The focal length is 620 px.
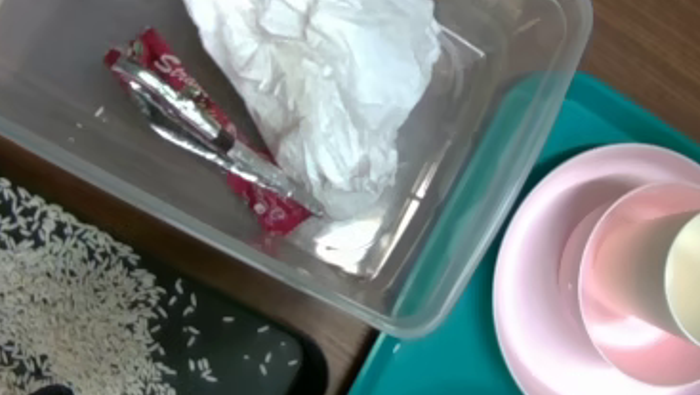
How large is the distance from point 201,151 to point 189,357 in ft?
0.391

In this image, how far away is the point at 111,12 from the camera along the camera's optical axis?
1.140ft

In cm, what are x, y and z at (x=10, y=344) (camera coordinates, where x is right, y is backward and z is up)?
(-18.2, -33.9, -7.9)

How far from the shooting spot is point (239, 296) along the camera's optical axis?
1.183 ft

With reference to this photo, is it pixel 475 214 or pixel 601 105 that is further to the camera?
pixel 601 105

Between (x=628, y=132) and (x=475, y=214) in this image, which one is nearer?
(x=475, y=214)

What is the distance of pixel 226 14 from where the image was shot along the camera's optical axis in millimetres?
320

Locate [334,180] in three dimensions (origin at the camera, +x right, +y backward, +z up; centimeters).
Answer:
(-0.8, -32.5, 0.9)

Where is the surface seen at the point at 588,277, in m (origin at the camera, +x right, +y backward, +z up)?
(0.144, -0.365, -0.048)

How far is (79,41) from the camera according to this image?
345mm

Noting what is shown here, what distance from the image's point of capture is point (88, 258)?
1.135ft

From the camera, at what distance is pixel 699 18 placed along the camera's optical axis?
41.0 cm

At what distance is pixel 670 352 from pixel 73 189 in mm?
357

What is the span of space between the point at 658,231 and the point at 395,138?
0.150m

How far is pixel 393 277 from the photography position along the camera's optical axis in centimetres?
37.2

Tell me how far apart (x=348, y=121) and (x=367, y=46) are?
0.043 metres

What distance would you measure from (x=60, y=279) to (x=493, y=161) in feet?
0.813

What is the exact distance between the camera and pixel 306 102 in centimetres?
31.8

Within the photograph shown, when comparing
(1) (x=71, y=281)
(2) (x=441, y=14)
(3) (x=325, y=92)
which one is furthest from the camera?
(2) (x=441, y=14)

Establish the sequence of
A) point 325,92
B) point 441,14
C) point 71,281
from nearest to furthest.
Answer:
point 325,92, point 71,281, point 441,14

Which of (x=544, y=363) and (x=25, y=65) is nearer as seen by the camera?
(x=25, y=65)

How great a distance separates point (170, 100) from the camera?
0.305 meters

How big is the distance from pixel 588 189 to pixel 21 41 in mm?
337
